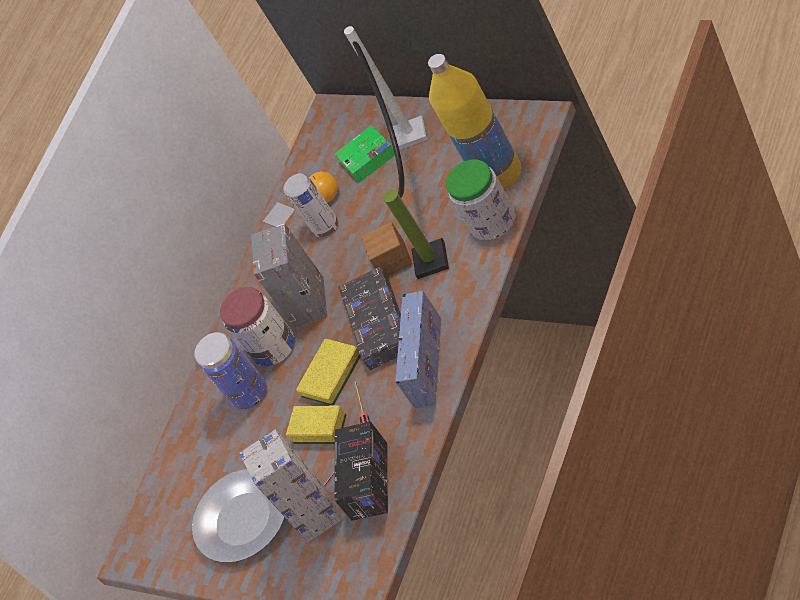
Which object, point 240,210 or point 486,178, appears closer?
point 486,178

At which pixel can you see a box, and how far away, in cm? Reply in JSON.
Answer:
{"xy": [361, 471], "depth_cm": 292.0}

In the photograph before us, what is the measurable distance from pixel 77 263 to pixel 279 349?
0.401 meters

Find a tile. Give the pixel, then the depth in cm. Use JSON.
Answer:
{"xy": [279, 214], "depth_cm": 342.2}

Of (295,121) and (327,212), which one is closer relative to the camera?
(327,212)

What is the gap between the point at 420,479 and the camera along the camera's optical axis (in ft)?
9.704

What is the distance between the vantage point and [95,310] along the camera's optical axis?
3.303 metres

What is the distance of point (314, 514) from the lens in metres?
2.932

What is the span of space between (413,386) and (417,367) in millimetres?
33

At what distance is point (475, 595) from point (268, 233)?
1.006 meters

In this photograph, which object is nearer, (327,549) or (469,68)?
(327,549)

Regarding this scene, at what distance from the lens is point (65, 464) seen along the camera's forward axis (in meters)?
3.265

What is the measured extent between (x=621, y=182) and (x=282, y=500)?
1038 millimetres

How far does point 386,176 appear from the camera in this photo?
132.83 inches

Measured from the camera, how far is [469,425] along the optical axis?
399.3 centimetres

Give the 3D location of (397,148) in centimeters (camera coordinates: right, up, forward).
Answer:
(-0.4, 27.0, 323.5)

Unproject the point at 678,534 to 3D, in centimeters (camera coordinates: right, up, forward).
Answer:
(46.9, -39.5, 305.3)

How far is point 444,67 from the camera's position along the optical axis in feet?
9.967

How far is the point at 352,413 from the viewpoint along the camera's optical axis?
3.089 meters
